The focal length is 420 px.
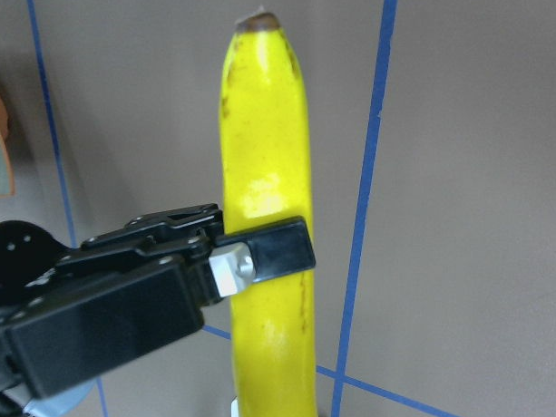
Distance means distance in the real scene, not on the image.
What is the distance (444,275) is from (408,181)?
91 millimetres

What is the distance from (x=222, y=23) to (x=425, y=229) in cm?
25.5

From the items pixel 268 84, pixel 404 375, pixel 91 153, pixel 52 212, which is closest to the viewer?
pixel 268 84

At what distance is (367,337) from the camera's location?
1.402 ft

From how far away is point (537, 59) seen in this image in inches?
11.12

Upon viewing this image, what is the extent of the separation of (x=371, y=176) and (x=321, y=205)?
2.25 inches

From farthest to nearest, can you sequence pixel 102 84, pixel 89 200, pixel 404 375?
pixel 89 200, pixel 102 84, pixel 404 375

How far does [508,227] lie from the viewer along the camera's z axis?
33.0 cm

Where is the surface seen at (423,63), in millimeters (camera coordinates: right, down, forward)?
(110, -110, 314)

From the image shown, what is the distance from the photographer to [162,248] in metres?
0.161

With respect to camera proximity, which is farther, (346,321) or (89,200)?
(89,200)

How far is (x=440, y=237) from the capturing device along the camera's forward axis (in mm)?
357

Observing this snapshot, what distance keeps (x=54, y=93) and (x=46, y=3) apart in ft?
0.323

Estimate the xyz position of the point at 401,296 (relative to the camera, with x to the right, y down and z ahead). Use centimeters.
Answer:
(11.6, 8.3, 39.4)

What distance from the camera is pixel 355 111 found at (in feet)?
1.148

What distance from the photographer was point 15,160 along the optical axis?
57.9 centimetres

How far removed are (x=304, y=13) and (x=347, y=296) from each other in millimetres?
265

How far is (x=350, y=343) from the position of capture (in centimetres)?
44.0

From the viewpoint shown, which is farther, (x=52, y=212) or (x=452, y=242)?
(x=52, y=212)

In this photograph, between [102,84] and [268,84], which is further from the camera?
[102,84]

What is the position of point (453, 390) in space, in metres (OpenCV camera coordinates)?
(0.171, 0.177, 0.405)

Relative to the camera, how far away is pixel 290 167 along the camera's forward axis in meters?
0.161

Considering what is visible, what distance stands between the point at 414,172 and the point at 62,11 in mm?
402
